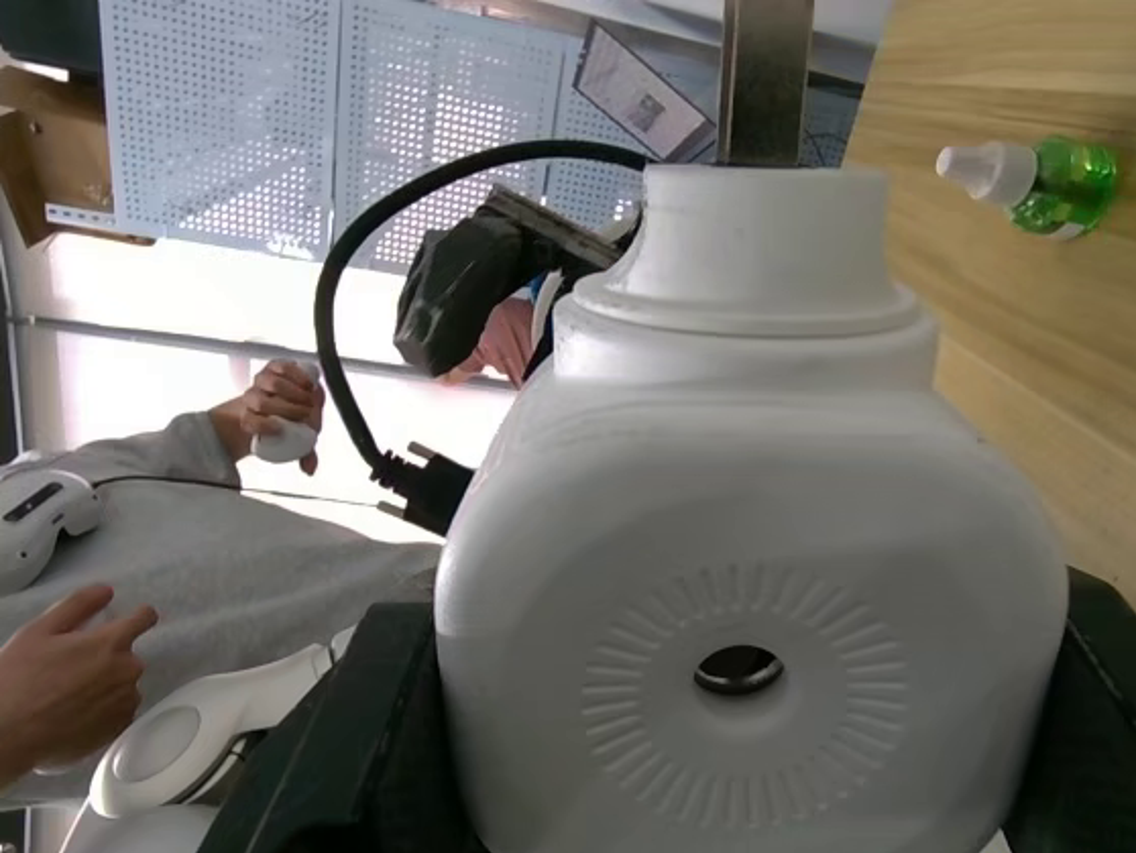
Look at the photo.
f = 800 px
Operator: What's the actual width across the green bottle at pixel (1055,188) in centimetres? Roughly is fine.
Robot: 4 cm.
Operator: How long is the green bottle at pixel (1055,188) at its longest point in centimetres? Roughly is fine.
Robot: 7 cm.
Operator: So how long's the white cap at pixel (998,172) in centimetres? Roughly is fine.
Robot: 4 cm.
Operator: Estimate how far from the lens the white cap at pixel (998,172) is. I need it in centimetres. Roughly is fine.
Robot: 37 cm.
